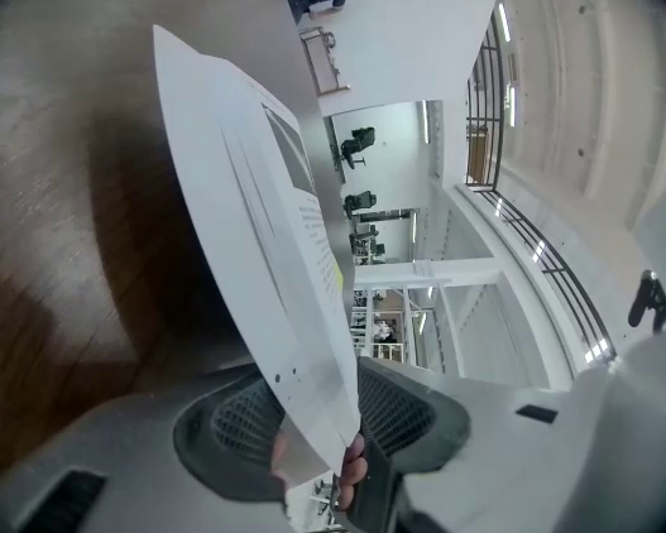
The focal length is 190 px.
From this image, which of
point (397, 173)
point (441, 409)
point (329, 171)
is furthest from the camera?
point (397, 173)

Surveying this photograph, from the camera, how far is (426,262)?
235.1cm

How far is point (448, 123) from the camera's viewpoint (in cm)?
291.9

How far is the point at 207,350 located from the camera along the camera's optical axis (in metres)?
0.112

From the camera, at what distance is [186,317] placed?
0.099m

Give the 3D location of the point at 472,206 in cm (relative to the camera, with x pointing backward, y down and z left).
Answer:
(-314.0, -113.1, -265.7)

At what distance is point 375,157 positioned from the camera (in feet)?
14.437

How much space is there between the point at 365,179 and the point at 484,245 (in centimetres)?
342.4

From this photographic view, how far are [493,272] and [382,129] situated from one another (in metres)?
3.884

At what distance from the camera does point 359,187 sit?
197.77 inches

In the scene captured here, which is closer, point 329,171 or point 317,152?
point 317,152

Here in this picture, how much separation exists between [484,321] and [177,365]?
394.7cm

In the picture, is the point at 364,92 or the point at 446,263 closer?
the point at 364,92

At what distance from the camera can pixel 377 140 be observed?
13.489ft

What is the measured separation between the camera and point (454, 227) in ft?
12.399

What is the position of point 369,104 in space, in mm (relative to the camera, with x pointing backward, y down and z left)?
(-1840, -1916, -466)

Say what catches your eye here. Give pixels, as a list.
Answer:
- white leaf [278, 278]

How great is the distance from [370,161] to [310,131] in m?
4.861
